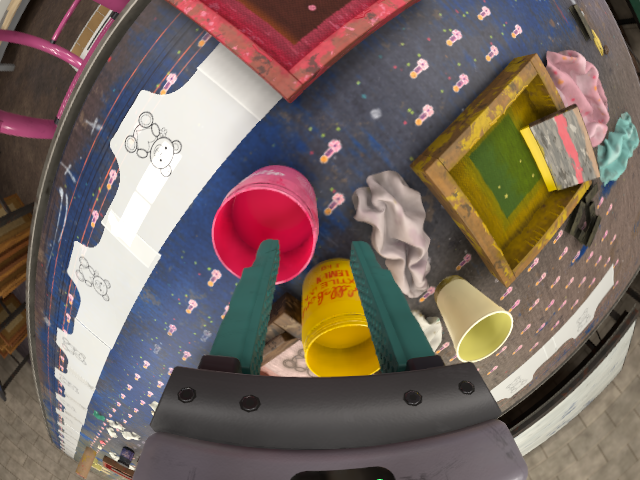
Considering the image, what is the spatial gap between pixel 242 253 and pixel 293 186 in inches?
4.06

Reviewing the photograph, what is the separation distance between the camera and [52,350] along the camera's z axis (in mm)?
483

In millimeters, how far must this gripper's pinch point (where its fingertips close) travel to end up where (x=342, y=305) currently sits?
130

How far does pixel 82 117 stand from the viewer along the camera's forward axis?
0.904 ft

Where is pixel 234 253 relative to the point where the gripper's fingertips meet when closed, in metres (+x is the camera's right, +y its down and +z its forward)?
(-0.090, 0.007, 0.111)

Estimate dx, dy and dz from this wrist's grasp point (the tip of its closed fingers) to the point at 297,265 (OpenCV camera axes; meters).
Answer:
(-0.019, 0.018, 0.096)

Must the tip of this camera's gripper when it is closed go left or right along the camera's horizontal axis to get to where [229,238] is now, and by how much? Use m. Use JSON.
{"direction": "left", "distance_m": 0.098}

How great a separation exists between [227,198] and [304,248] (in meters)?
0.110

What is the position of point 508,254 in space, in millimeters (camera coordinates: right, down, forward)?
(324, 25, 379)

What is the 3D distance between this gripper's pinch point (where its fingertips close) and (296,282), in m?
0.243

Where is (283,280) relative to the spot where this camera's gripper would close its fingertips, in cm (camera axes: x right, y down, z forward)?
(-3.2, 3.1, 8.5)

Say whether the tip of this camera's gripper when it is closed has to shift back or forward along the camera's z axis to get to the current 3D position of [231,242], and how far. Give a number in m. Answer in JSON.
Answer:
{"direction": "forward", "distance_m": 0.118}

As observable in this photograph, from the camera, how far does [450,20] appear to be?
25.5 centimetres

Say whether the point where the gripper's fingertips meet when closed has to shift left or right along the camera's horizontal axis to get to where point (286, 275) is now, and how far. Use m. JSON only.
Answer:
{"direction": "left", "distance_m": 0.030}

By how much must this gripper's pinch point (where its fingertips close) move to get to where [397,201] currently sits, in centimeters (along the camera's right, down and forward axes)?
(10.2, -5.7, 16.1)

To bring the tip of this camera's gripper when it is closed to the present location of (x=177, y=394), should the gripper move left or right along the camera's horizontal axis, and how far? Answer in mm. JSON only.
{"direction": "left", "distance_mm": 30}

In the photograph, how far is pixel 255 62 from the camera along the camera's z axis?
0.242 m

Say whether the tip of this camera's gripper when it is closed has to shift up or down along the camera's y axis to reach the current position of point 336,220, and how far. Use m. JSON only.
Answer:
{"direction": "up", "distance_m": 0.035}

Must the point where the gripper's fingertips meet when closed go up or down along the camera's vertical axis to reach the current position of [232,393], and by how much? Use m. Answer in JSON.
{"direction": "down", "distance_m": 0.027}

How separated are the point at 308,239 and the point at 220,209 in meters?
0.117
